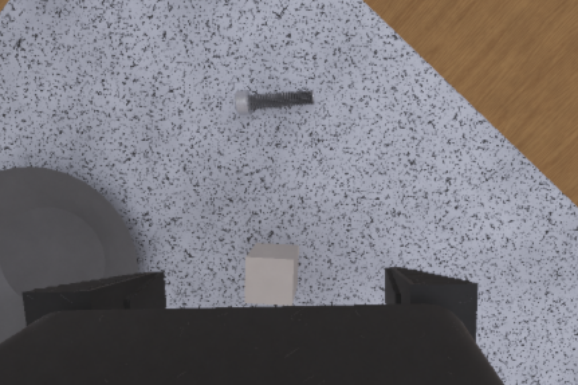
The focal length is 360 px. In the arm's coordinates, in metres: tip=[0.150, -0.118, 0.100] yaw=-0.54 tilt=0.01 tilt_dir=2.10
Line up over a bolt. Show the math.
Bolt: pixel (270, 99)
Going straight down, the gripper lands at: (305, 214)
Error right in the picture ~ -0.023 m
Error up in the picture ~ 0.090 m
Picture right, in the arm's axes = (cos(yaw), sin(yaw)) = (cos(-0.54), sin(-0.54)) = (0.858, -0.514)
Picture up, in the arm's axes = (-sin(yaw), cos(yaw)) = (0.514, 0.858)
Move = error right * picture right + error up * picture up = -0.023 * (0.858, -0.514) + 0.090 * (0.514, 0.858) = (0.027, 0.089) m
Target = tip + move = (0.150, -0.118) + (0.027, 0.089) = (0.177, -0.029) m
Distance to move = sqrt(0.027**2 + 0.089**2) = 0.093 m
Lined up before moving (within 0.02 m)? 0.093 >= 0.02, so no
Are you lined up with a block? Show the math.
Block: pixel (271, 274)
Going straight down, the gripper lands at: (305, 214)
Error right in the picture ~ -0.022 m
Error up in the picture ~ -0.037 m
Picture right, in the arm's axes = (cos(yaw), sin(yaw)) = (cos(-0.54), sin(-0.54)) = (0.858, -0.514)
Picture up, in the arm's axes = (-sin(yaw), cos(yaw)) = (0.514, 0.858)
Move = error right * picture right + error up * picture up = -0.022 * (0.858, -0.514) + (-0.037) * (0.514, 0.858) = (-0.038, -0.020) m
Target = tip + move = (0.150, -0.118) + (-0.038, -0.020) = (0.112, -0.138) m
Distance to move = sqrt((-0.038)**2 + (-0.020)**2) = 0.043 m
Lined up (within 0.02 m)? 0.043 >= 0.02, so no
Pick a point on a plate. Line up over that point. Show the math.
Plate: pixel (34, 243)
Going straight down, the gripper lands at: (305, 214)
Error right in the picture ~ -0.221 m
Error up in the picture ~ -0.020 m
Picture right, in the arm's axes = (cos(yaw), sin(yaw)) = (cos(-0.54), sin(-0.54)) = (0.858, -0.514)
Picture up, in the arm's axes = (-sin(yaw), cos(yaw)) = (0.514, 0.858)
Move = error right * picture right + error up * picture up = -0.221 * (0.858, -0.514) + (-0.020) * (0.514, 0.858) = (-0.200, 0.096) m
Target = tip + move = (0.150, -0.118) + (-0.200, 0.096) = (-0.050, -0.022) m
Distance to move = sqrt((-0.200)**2 + 0.096**2) = 0.222 m
Lined up before moving (within 0.02 m)? 0.222 >= 0.02, so no
